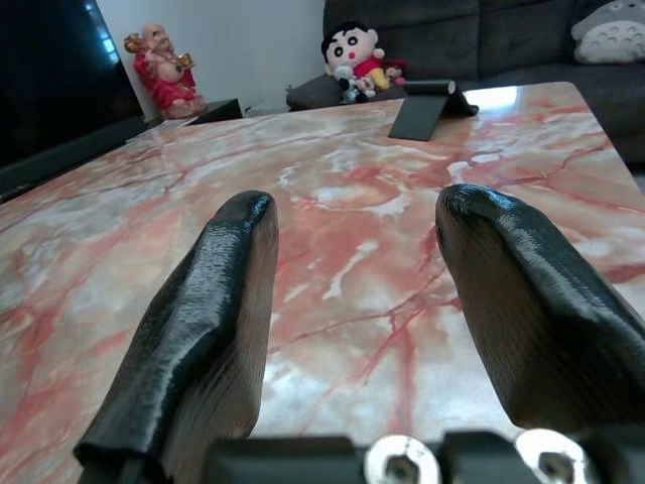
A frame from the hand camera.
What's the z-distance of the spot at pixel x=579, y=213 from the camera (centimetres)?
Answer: 31.3 centimetres.
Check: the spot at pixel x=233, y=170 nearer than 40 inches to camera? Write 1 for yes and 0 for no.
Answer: 1
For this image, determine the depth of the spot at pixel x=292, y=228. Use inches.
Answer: 15.3 inches.
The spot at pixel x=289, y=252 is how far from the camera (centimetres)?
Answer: 35.0 centimetres.
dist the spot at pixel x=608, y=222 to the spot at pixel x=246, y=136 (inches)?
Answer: 23.0 inches.
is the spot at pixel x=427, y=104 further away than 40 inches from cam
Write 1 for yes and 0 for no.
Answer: 0
